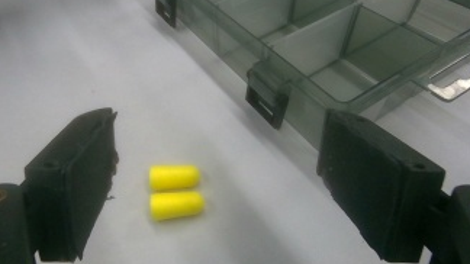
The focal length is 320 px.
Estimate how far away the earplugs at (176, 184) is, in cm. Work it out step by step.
Real span ≈ 2.4 cm
Opposite edges: (176, 166), (176, 216)
Apparent span = 216 - 166 = 50 px
Depth = focal length · real span / apparent span = 320 · 2.4 / 50 = 15.4 cm
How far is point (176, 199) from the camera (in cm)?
14.5
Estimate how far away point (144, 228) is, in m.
0.149
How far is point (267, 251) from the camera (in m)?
0.137
